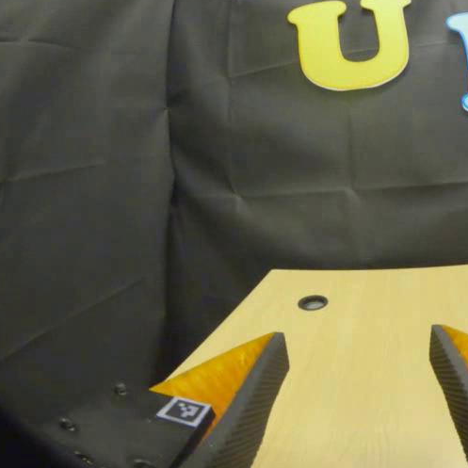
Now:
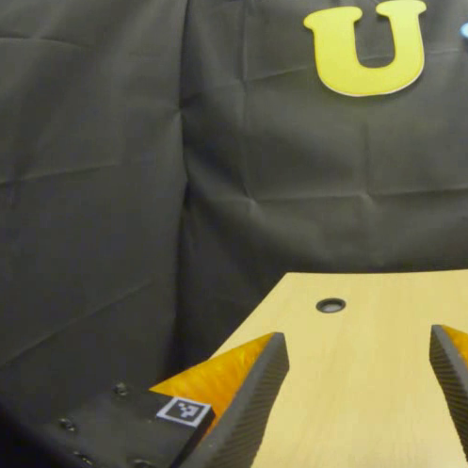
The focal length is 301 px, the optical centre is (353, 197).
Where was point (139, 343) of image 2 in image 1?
[130, 340]
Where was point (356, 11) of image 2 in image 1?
[340, 5]
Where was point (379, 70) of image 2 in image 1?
[363, 63]
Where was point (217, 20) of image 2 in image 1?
[203, 17]
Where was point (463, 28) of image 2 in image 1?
[449, 21]
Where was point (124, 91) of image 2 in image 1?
[111, 90]
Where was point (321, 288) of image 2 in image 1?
[304, 285]
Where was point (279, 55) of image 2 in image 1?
[263, 50]
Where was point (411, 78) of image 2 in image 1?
[396, 71]
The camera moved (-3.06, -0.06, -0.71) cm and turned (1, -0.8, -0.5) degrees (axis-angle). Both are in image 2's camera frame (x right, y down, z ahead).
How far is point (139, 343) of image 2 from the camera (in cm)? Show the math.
Match in image 1: (130, 340)
Lens distortion: too large to triangulate
Depth ~ 63.9 cm
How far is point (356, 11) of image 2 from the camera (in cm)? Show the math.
Match in image 1: (340, 5)
Lens distortion: too large to triangulate
Depth ~ 72.7 cm
